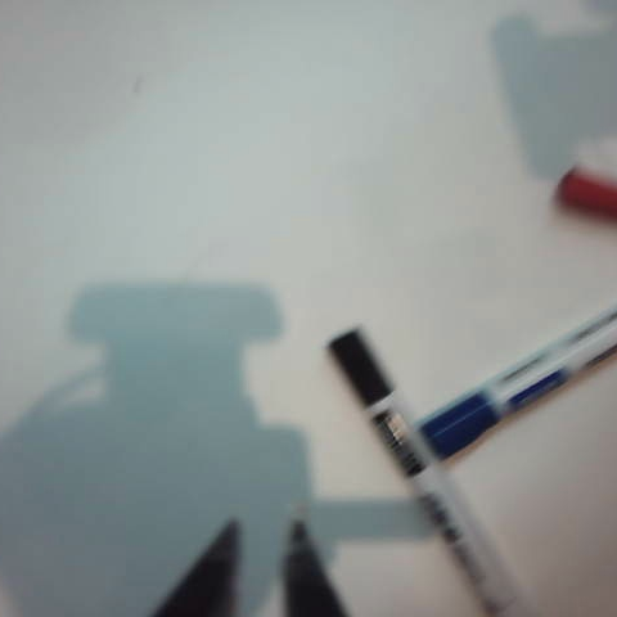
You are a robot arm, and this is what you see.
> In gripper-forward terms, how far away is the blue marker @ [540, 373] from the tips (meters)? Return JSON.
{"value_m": 0.13}
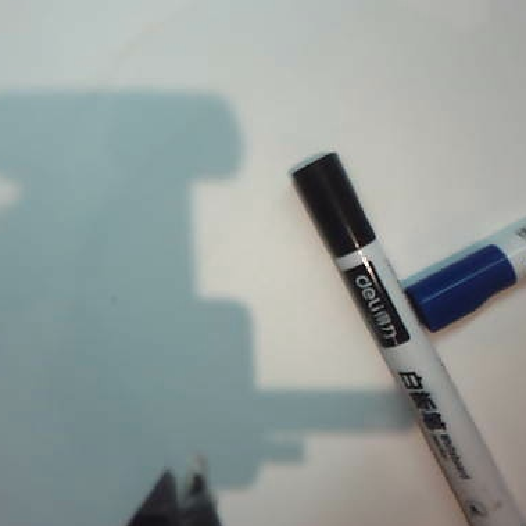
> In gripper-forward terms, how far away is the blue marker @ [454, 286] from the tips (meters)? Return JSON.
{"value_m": 0.10}
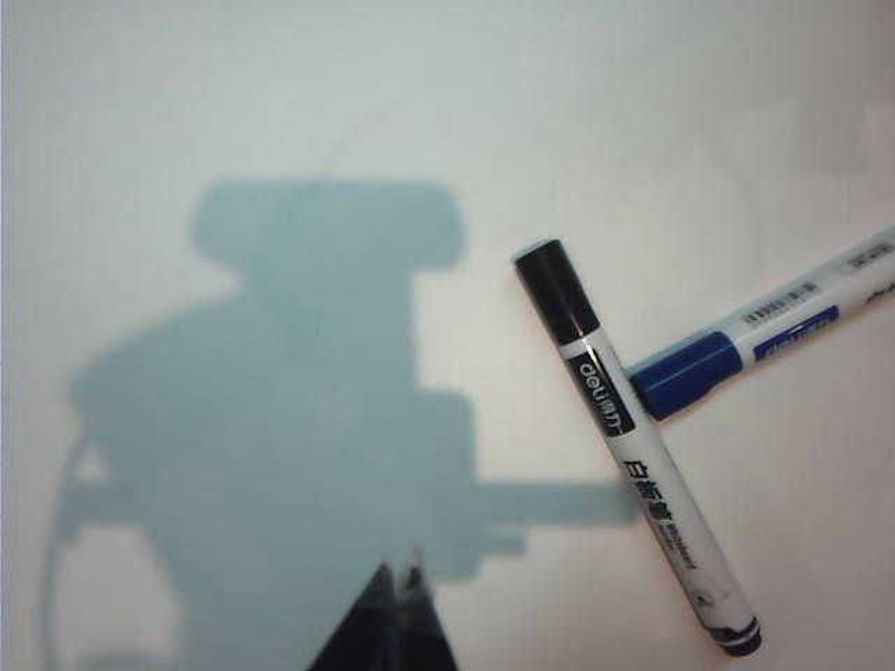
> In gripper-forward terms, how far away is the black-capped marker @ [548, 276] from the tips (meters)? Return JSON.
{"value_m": 0.11}
